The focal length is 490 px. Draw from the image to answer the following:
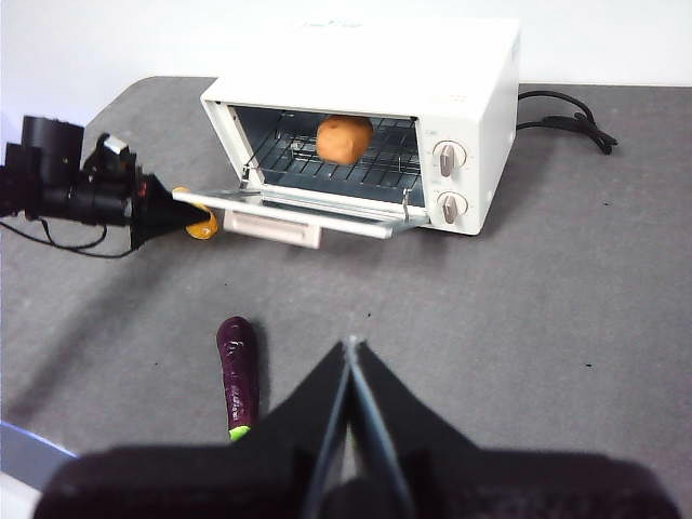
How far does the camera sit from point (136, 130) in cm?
98.8

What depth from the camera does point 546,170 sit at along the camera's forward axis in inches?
27.92

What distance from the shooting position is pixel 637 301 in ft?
1.802

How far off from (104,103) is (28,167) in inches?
31.85

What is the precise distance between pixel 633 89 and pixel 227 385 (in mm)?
765

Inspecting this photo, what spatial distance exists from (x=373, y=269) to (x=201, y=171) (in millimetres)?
400

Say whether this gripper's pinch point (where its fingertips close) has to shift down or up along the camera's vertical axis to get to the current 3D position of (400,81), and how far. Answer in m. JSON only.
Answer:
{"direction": "up", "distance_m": 0.225}

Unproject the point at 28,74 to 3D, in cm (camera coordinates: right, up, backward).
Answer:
(-83.1, 47.0, -124.3)

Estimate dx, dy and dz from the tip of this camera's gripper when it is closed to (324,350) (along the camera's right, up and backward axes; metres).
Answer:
(-0.036, -0.086, -0.450)

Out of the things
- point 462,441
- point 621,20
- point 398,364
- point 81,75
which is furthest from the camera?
point 81,75

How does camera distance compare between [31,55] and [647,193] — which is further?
[31,55]

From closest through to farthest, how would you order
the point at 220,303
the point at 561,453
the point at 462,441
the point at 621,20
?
the point at 561,453 → the point at 462,441 → the point at 220,303 → the point at 621,20

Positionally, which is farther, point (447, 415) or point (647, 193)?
point (647, 193)

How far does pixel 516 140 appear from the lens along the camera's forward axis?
2.508ft

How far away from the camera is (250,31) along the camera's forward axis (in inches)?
37.92

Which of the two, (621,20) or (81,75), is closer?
(621,20)

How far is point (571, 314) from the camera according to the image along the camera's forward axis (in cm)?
55.4

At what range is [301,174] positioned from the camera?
0.722 meters

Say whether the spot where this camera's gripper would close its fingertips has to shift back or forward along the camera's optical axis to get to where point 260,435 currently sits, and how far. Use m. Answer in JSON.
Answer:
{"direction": "back", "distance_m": 0.052}

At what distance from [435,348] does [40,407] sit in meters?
0.489

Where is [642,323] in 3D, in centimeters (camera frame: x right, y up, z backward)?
(31.2, -7.2, -53.2)

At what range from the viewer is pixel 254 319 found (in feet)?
2.074

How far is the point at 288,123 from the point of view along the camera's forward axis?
74.4cm

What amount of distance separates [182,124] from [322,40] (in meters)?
0.441

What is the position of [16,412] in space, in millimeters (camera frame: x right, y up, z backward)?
(-419, -192, -605)

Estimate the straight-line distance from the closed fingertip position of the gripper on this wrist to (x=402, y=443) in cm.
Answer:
5.5

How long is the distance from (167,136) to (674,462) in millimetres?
932
